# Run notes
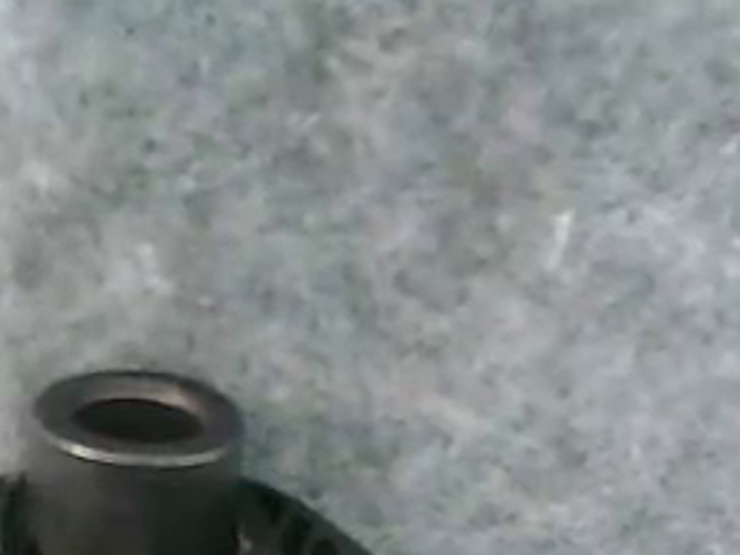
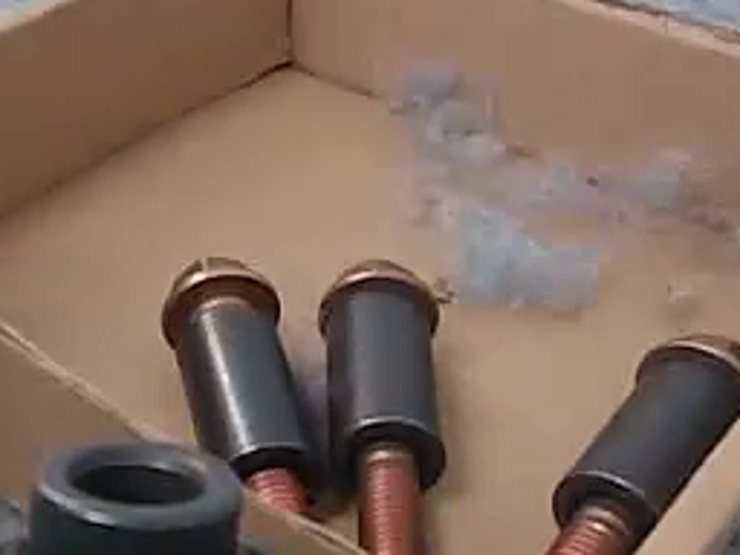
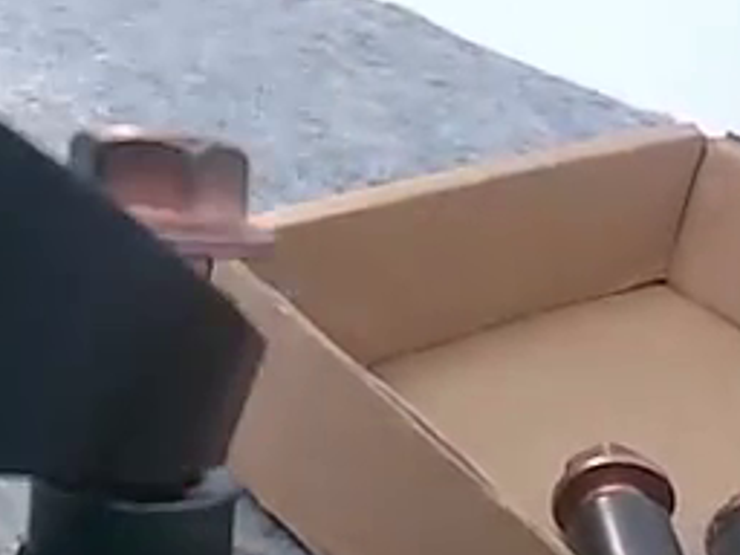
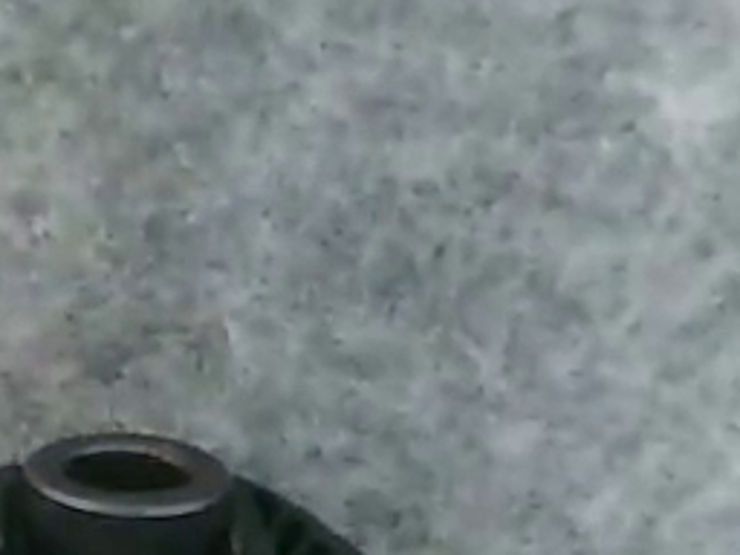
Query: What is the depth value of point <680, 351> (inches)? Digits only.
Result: 5.2
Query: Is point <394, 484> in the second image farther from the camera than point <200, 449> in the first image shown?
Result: Yes.
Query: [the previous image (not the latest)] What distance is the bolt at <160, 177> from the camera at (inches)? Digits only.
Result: 4.4
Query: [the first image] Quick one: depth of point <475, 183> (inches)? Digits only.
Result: 4.4
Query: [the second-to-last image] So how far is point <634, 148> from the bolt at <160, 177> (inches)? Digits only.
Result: 8.1
